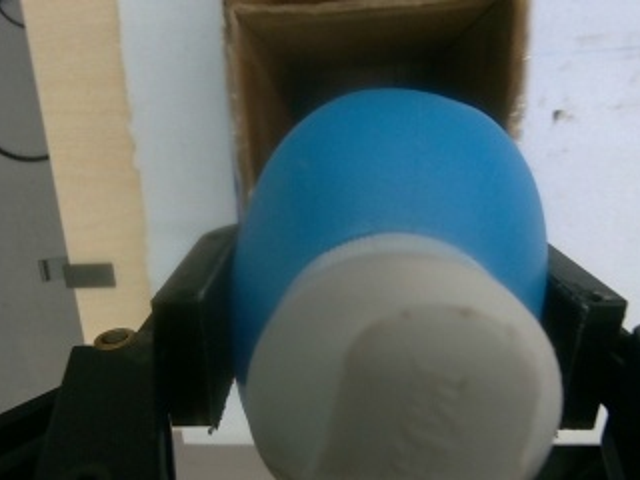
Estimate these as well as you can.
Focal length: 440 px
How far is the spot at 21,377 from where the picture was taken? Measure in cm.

118.6

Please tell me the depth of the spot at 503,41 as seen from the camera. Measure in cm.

14.8

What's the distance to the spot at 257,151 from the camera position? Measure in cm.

16.9

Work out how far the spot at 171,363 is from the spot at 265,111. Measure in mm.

140

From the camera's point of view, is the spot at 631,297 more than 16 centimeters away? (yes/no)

yes

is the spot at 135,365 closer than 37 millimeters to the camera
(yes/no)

no

